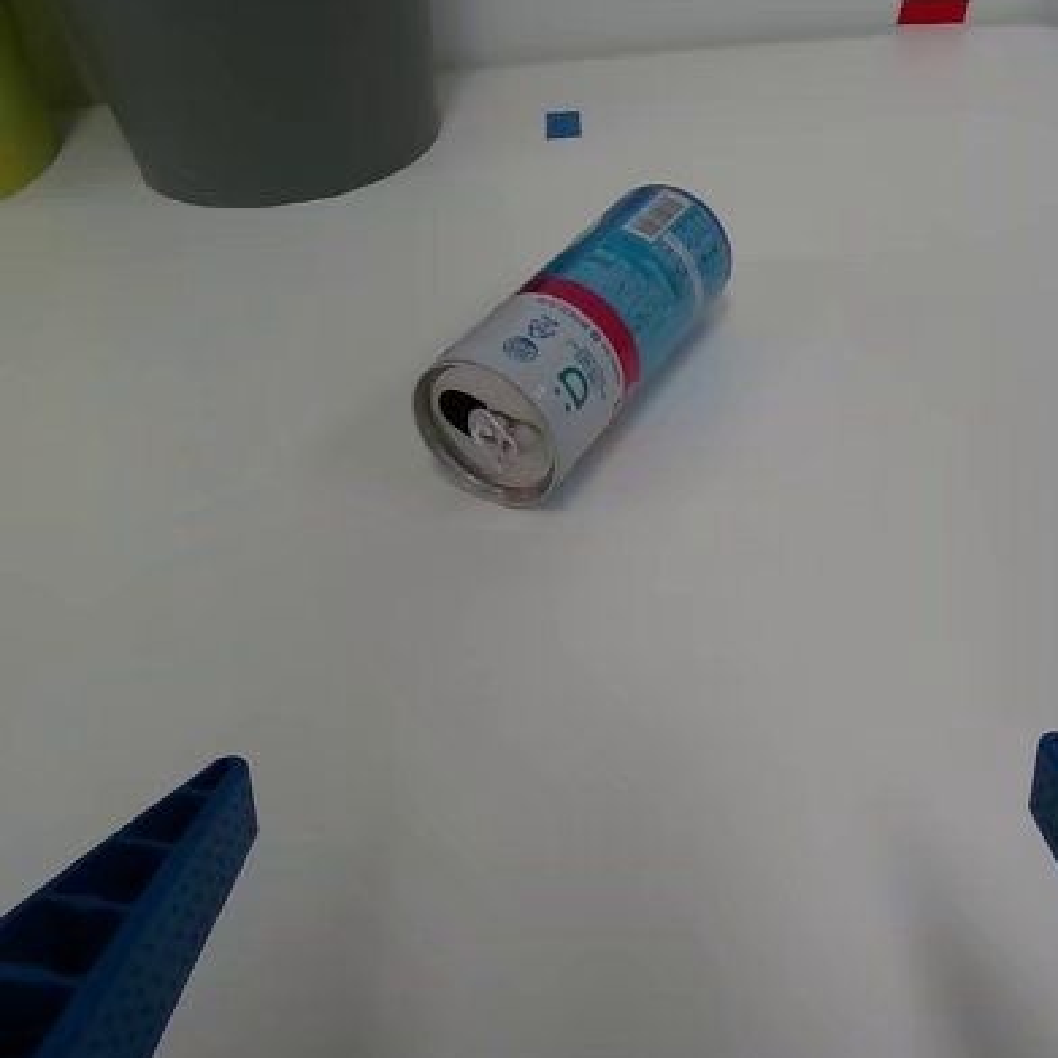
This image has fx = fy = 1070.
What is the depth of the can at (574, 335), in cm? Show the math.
Physical size ≈ 4.8 cm
Endpoints: (524, 285), (631, 392)
Apparent size = √((631 − 524)² + (392 − 285)²) = 151 px
Depth = focal length × physical size / apparent size = 1070 × 4.8 / 151 = 34.0 cm
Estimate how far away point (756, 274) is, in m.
0.44
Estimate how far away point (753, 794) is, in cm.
25.3
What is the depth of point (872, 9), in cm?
66.6
